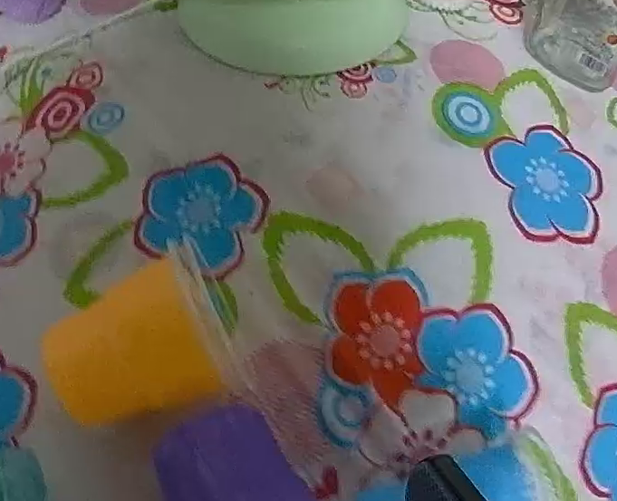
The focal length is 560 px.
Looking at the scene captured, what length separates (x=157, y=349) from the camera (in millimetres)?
216

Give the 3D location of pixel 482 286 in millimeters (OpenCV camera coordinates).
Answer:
(98, 18, 301)

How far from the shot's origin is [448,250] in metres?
0.311

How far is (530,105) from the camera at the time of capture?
1.211 feet

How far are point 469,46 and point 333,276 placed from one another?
0.224 metres

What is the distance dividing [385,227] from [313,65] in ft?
0.430

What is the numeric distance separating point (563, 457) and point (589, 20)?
277 mm

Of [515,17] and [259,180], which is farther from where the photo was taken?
[515,17]

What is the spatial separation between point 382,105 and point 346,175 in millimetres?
64

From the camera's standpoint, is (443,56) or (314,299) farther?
(443,56)

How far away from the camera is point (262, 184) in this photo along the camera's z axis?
0.328m

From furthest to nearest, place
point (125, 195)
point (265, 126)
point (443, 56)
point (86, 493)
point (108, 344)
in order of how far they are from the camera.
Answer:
point (443, 56), point (265, 126), point (125, 195), point (86, 493), point (108, 344)

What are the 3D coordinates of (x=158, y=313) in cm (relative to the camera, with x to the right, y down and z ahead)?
(-6.0, 2.5, 21.8)

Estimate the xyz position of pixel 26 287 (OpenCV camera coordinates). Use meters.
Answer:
(-0.162, 0.020, 0.292)

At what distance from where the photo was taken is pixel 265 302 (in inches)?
11.50

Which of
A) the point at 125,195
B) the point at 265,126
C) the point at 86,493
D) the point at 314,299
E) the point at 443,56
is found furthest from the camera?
the point at 443,56

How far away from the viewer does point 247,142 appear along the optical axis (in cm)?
34.3

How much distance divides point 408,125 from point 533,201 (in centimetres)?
9.3

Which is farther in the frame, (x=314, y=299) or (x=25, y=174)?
(x=25, y=174)

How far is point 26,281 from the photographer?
29.4cm

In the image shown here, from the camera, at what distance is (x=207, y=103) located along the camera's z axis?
36.0 centimetres

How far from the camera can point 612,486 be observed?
0.818 feet

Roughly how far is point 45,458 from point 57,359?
68 mm
